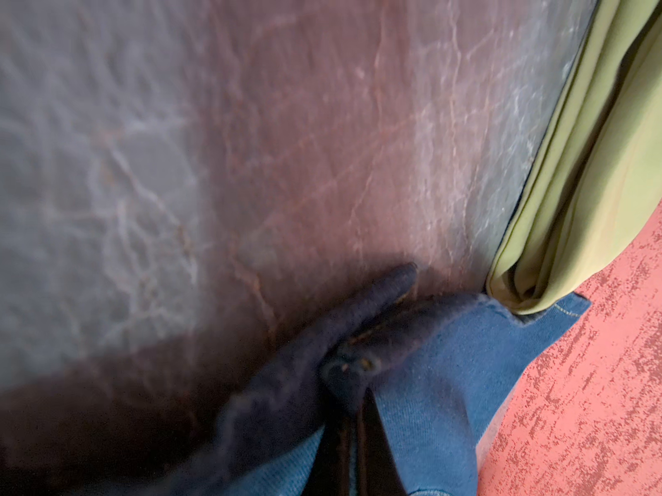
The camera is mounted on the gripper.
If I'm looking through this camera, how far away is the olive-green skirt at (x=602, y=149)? 4.4 inches
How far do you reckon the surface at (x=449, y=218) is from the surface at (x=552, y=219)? 2.8 inches
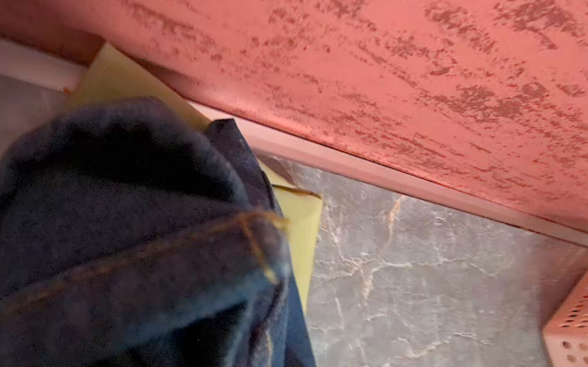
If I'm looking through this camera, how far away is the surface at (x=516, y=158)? 16.7 inches
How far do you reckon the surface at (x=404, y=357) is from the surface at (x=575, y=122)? 8.5 inches
